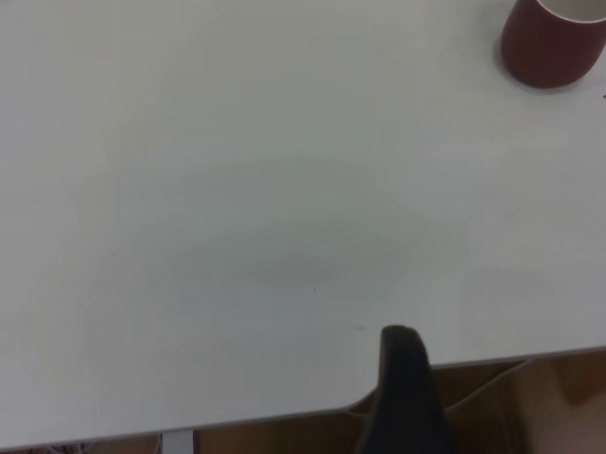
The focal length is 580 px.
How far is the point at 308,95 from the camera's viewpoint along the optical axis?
0.574 meters

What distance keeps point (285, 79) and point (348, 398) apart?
0.315m

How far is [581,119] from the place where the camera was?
0.559 metres

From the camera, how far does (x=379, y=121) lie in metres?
0.560

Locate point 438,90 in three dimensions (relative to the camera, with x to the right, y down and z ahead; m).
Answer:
(0.133, -0.134, 0.576)

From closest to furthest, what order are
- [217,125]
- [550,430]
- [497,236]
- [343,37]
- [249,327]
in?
[249,327]
[497,236]
[217,125]
[343,37]
[550,430]

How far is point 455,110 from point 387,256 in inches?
6.76

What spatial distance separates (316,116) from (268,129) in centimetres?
4.9

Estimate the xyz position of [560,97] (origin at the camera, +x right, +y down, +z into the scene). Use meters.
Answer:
(0.251, -0.127, 0.571)

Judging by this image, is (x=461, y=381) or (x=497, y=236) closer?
(x=497, y=236)

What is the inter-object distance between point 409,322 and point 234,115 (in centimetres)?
25.7

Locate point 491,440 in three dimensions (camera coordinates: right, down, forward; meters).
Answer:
(0.374, 0.424, 1.157)

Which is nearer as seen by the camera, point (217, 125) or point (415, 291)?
point (415, 291)

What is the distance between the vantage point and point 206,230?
1.672ft

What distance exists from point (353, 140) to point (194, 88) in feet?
0.545

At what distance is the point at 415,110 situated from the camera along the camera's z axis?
22.25 inches

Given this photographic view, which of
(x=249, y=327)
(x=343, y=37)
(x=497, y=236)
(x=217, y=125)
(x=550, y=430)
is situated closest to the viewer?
(x=249, y=327)

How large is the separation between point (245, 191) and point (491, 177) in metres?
0.224

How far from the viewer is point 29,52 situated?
0.598 metres

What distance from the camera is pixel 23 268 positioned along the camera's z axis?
49.5 cm

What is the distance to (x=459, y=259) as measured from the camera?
0.496 meters

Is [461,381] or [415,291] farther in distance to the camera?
[461,381]

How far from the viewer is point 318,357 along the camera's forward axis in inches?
18.12
